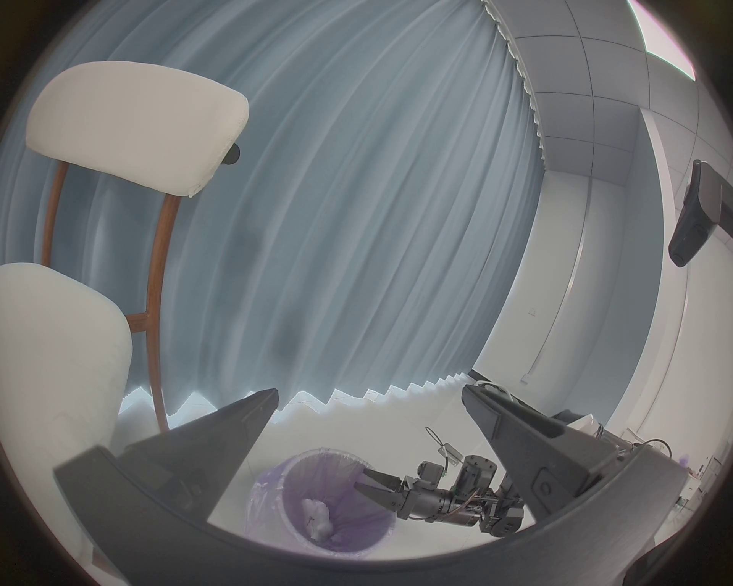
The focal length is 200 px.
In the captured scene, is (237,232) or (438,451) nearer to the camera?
(237,232)

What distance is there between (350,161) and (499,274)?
53.90 inches

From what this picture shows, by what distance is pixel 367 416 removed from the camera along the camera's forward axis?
830 mm

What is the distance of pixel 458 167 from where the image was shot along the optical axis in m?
0.709

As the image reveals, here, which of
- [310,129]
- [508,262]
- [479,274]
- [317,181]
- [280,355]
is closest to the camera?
[310,129]

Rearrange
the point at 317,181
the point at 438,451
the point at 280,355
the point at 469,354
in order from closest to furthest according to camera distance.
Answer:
the point at 317,181 → the point at 280,355 → the point at 438,451 → the point at 469,354

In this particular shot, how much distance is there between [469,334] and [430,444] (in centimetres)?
88.0

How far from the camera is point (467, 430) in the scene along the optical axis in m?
0.945

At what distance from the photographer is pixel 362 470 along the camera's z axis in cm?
33.4

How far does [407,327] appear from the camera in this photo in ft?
3.022

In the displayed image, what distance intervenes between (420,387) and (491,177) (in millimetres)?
1410

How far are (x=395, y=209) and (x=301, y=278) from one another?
0.404m

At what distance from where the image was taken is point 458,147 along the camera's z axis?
66.8 centimetres

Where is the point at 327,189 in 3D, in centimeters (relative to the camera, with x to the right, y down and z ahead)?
(-10.6, -28.8, 50.0)

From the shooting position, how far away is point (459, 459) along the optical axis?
2.273ft

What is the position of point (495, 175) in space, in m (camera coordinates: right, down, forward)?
(0.726, -0.665, 0.887)

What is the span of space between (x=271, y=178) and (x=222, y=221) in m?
0.151

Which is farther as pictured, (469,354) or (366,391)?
(469,354)

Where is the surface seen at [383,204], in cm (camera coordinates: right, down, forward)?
(5.8, -29.7, 62.0)

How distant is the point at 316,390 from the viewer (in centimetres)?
76.7

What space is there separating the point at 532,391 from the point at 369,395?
1630mm

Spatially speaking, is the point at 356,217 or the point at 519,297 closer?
the point at 356,217

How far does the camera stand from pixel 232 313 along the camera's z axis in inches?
16.45
